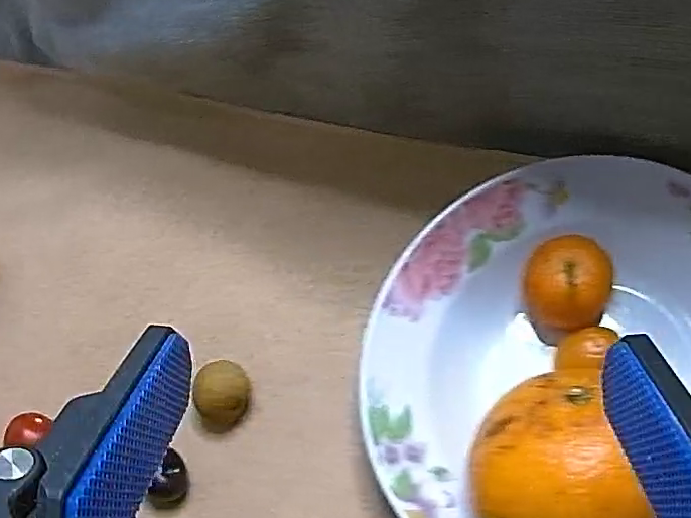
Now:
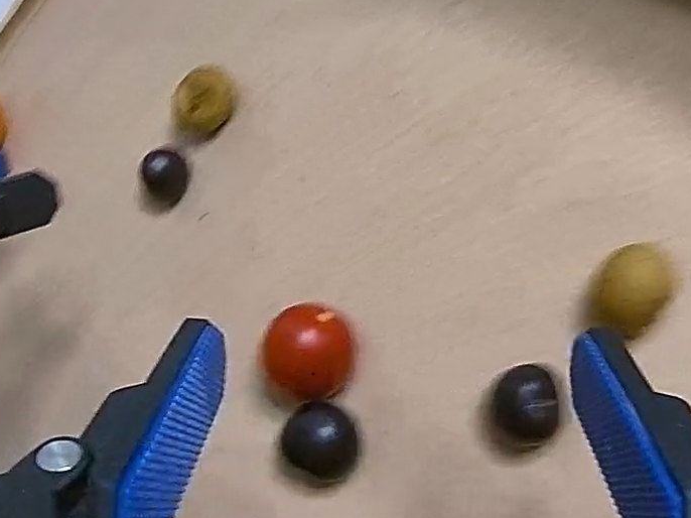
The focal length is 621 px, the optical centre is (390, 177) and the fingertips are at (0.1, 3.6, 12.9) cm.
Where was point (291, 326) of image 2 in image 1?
[20, 427]
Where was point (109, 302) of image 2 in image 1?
out of view
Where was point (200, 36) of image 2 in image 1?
out of view
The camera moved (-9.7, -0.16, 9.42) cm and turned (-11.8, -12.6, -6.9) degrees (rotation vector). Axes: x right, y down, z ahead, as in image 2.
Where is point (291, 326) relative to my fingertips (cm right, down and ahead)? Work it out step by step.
Match in image 1: (20, 427)
Lens distortion: too large to triangulate
Depth by eye: about 19.3 cm
Right of the camera = (x - centre x) * depth / focal length = (291 - 390) * 19.3 / 621 = -3.1 cm
Down from the camera = (y - centre y) * depth / focal length = (326 - 177) * 19.3 / 621 = 4.6 cm
From the fingertips = (right, down, depth) - fingertips = (-3.1, 4.6, 19.3) - (0.1, 3.6, 12.9) = (-3.2, 1.0, 6.4) cm
Between the fingers? no
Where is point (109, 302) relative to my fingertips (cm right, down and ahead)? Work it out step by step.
Match in image 1: out of view, so can't triangulate
Depth by eye: about 25.3 cm
Right of the camera: about -12.6 cm
Down from the camera: about 5.6 cm
From the fingertips = (right, down, depth) - fingertips = (-12.6, 5.6, 25.3) - (0.1, 3.6, 12.9) = (-12.7, 2.0, 12.4) cm
Between the fingers? no
